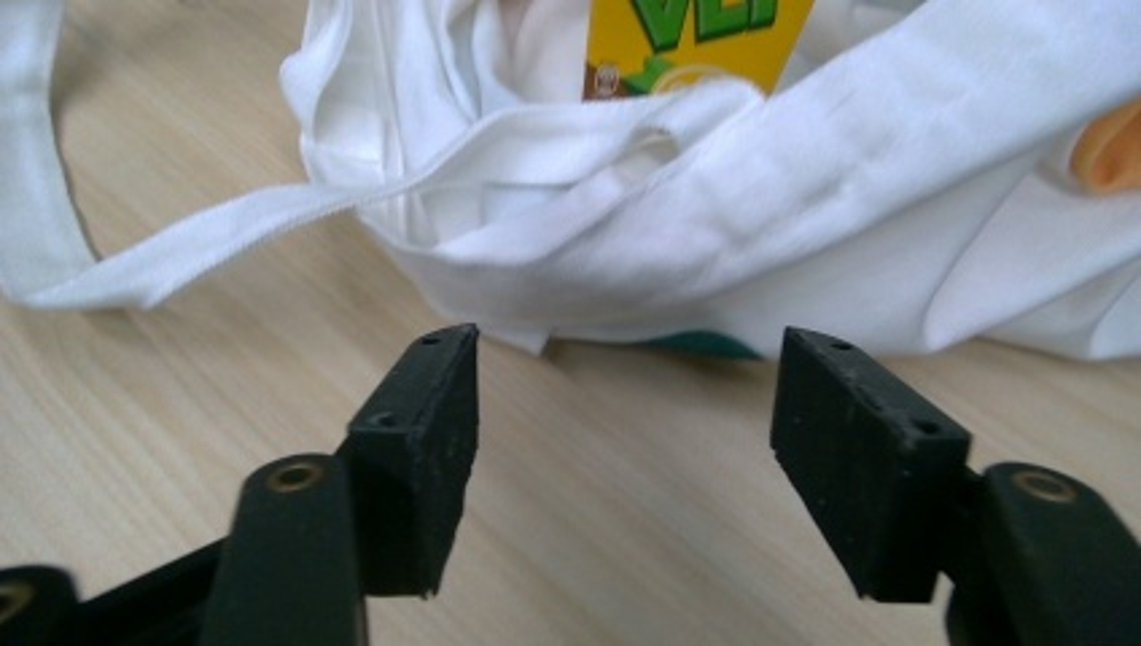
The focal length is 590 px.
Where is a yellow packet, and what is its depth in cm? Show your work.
Pixel: (663, 44)
Edge pixels: (587, 49), (789, 49)
Span in the image = 789 - 587 = 202 px
Physical span: about 6.4 cm
Depth = focal length * physical span / span in the image = 590 * 6.4 / 202 = 18.7 cm
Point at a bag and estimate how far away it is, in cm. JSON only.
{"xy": [857, 208], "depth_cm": 12.6}
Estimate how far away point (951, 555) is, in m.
0.07
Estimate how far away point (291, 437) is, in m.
0.17
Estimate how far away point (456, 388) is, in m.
0.09
